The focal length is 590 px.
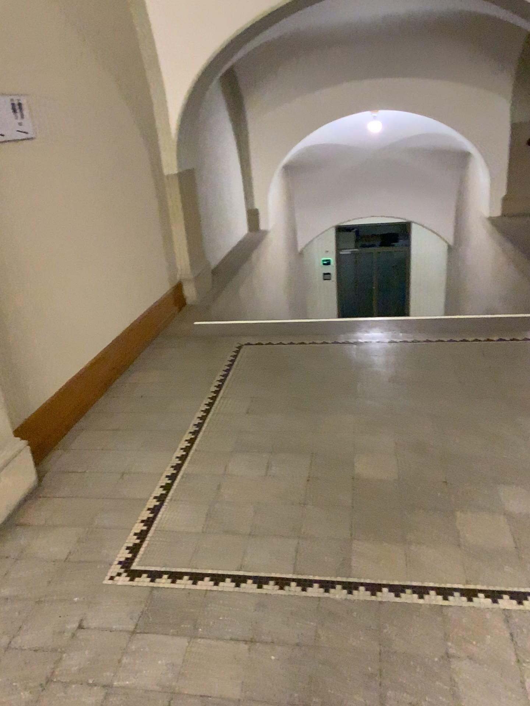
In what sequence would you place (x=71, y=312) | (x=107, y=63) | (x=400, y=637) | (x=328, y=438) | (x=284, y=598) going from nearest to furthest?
(x=400, y=637) → (x=284, y=598) → (x=328, y=438) → (x=71, y=312) → (x=107, y=63)

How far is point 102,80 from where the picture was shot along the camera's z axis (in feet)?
12.6

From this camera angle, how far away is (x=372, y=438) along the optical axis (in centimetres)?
293

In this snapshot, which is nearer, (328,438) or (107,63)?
(328,438)

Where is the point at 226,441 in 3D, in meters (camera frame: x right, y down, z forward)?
(-0.19, 0.50, 3.04)

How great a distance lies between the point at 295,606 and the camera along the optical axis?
6.49ft

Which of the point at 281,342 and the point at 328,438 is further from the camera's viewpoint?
the point at 281,342

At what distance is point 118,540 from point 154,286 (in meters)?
2.72

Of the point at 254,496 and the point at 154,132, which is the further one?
the point at 154,132

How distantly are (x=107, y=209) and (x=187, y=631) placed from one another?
111 inches

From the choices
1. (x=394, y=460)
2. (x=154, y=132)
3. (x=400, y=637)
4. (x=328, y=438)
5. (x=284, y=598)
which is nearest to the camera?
(x=400, y=637)

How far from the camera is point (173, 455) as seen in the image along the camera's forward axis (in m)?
2.95

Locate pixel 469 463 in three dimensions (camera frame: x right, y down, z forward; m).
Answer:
(0.94, 0.54, 2.67)

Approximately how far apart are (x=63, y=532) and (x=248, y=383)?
1.52 meters

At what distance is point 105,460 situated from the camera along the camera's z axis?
2.94m

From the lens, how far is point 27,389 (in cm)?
297

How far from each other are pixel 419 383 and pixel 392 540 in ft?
4.54

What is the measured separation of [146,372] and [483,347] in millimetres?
2255

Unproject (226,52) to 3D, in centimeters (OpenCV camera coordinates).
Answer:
(-30, -231, 462)

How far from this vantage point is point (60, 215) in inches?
130

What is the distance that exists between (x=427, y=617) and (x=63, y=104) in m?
3.16

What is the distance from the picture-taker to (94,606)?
2045 mm

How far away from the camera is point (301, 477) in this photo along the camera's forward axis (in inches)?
106
